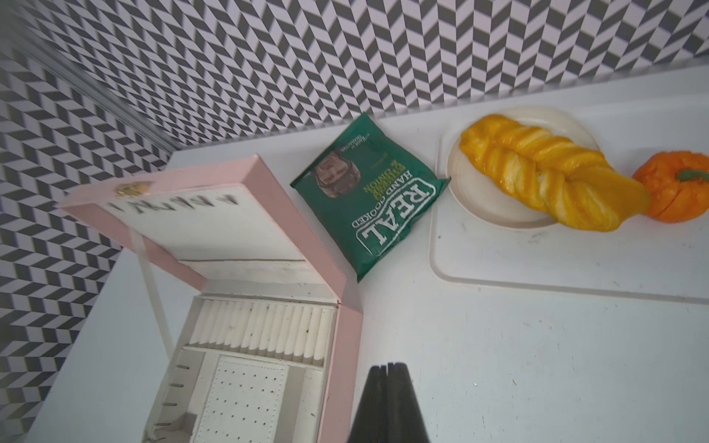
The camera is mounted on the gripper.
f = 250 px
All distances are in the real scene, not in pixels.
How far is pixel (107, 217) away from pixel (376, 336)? A string stretched from pixel (107, 217) to pixel (376, 336) would measure 0.32 m.
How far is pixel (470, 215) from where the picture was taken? The depth at pixel (470, 215) is 0.36 m.
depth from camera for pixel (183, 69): Pixel (183, 69) lies at roughly 0.47 m from the camera.
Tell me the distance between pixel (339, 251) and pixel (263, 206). The distance from pixel (339, 251) to pixel (263, 206) is 0.22 m.
